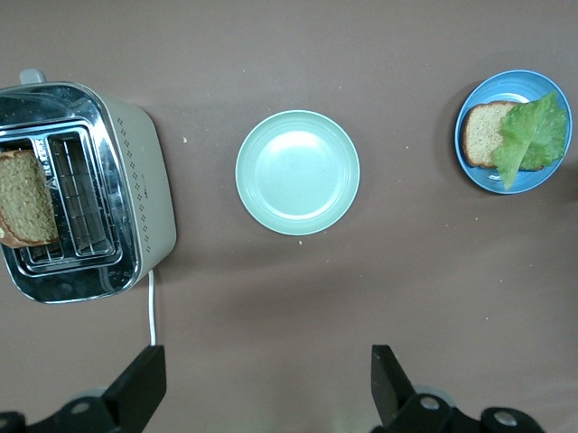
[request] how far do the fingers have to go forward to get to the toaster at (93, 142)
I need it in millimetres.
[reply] 230 millimetres
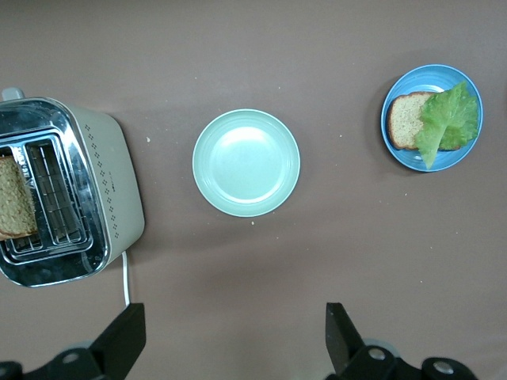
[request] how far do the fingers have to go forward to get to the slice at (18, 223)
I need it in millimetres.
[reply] 231 millimetres
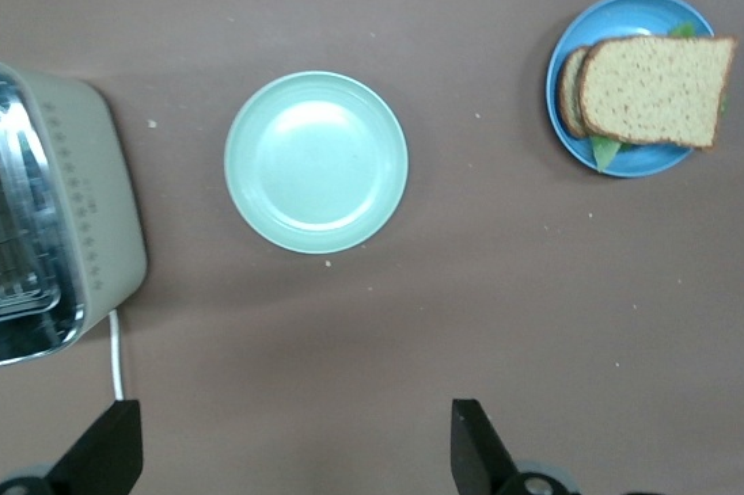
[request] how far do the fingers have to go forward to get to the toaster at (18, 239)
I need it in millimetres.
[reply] 269 millimetres
